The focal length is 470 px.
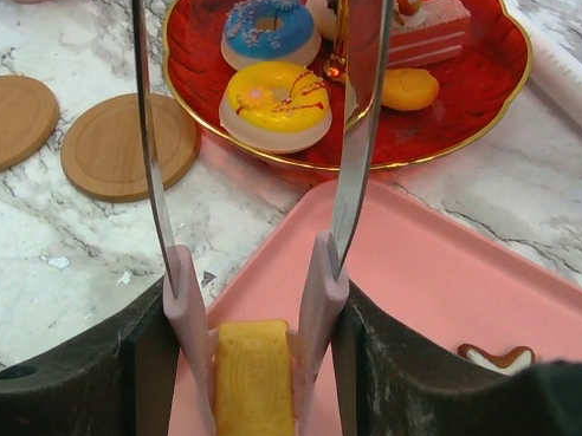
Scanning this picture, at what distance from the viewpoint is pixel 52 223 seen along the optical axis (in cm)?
27.3

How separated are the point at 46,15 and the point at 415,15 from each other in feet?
0.99

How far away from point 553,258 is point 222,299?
0.595 ft

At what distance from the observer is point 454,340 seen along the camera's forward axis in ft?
0.75

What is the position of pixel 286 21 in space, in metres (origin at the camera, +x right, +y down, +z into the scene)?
(-0.003, -0.134, 0.317)

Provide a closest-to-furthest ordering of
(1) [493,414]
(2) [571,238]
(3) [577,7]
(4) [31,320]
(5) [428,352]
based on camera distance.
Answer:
1. (1) [493,414]
2. (5) [428,352]
3. (4) [31,320]
4. (2) [571,238]
5. (3) [577,7]

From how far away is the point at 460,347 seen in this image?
22.3 cm

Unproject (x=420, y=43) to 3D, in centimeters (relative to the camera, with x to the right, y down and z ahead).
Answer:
(8.8, -11.8, 31.6)

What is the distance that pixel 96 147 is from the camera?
0.30 meters

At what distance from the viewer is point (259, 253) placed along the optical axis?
9.70 inches

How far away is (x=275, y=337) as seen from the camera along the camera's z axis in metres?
0.21

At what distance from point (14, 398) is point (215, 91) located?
0.28 m

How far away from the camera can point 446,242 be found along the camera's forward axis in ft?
0.84

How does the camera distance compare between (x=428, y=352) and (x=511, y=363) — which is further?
(x=511, y=363)

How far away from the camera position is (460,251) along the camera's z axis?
0.832ft

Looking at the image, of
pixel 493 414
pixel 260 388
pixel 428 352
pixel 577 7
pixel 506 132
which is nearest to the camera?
pixel 493 414

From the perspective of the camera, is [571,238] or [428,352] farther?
[571,238]

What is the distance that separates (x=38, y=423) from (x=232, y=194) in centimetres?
22.6

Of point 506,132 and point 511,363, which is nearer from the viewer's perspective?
point 511,363

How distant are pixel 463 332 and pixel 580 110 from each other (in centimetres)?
16.9

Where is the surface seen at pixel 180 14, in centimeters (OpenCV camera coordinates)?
(-7.7, -14.2, 32.3)

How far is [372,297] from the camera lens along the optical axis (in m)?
0.24

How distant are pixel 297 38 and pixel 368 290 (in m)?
0.18
